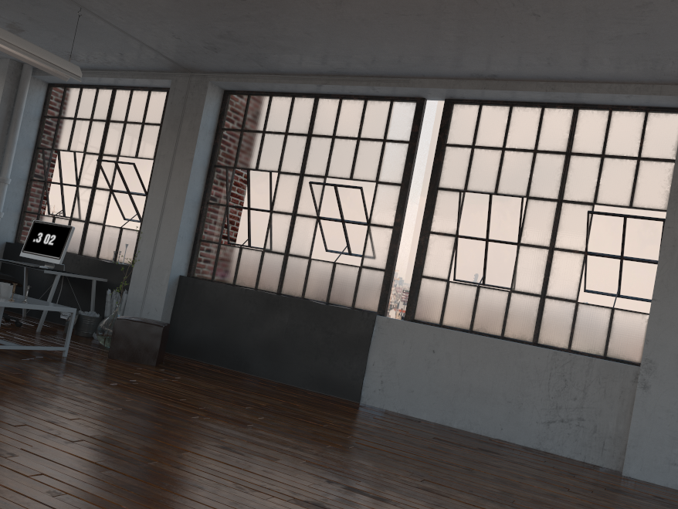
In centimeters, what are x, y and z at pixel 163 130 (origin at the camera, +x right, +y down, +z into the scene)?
(-208, -147, 819)

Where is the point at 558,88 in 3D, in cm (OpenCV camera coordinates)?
(198, -149, 617)

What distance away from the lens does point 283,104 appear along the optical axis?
7.86 meters

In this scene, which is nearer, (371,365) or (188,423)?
(188,423)

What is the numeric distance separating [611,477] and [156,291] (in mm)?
5134

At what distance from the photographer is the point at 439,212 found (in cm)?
684

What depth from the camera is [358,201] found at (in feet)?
23.1

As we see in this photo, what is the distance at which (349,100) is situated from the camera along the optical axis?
295 inches

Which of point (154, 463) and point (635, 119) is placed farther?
point (635, 119)

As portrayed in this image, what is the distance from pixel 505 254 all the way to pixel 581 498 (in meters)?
2.67

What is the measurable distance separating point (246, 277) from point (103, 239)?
7.45 feet

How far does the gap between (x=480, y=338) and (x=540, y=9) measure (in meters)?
2.91

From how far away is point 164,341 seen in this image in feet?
22.4

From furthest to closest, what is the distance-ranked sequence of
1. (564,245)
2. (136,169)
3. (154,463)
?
(136,169) > (564,245) > (154,463)

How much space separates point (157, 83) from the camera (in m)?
8.50

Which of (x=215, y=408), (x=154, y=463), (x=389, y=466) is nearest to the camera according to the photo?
(x=154, y=463)

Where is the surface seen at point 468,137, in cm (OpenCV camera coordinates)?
(129, -117, 682)

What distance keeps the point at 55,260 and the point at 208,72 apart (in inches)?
112

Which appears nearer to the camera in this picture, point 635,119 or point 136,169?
point 635,119

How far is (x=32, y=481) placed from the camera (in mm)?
2821

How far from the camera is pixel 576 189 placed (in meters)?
6.28

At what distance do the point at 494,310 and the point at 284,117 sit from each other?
128 inches

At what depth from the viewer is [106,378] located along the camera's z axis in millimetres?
5492
